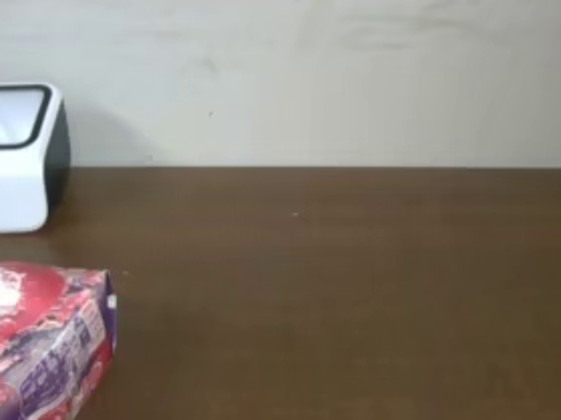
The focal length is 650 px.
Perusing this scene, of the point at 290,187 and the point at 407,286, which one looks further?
the point at 290,187

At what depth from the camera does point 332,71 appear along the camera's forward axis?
1.954ft

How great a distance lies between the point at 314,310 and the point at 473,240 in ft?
0.508

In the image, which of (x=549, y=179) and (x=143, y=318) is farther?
(x=549, y=179)

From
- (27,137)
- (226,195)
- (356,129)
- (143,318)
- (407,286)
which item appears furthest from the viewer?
(356,129)

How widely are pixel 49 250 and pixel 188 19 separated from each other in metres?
0.235

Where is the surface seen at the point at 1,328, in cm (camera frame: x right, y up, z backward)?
(-13.6, -5.8, -31.1)

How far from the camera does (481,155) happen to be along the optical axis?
2.057ft

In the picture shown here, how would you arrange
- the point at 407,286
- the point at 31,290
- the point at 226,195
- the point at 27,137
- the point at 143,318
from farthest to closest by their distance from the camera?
the point at 226,195, the point at 27,137, the point at 407,286, the point at 143,318, the point at 31,290

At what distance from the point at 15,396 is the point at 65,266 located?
0.679ft

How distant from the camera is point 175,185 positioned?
0.597 metres

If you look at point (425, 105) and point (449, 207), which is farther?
point (425, 105)

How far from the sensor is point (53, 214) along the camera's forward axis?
549 mm

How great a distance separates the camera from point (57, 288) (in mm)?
343

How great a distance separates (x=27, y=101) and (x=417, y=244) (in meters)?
0.343

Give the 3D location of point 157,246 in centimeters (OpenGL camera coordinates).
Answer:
(-9.4, -2.8, -49.8)

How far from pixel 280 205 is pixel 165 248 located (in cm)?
11.1

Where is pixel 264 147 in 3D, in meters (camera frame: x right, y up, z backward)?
(-0.016, 0.059, -0.632)

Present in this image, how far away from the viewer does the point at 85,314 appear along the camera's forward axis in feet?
1.091

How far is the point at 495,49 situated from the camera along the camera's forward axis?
0.581 meters

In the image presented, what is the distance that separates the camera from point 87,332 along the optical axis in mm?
334

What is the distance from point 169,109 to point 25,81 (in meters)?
0.138

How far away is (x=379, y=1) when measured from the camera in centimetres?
56.6
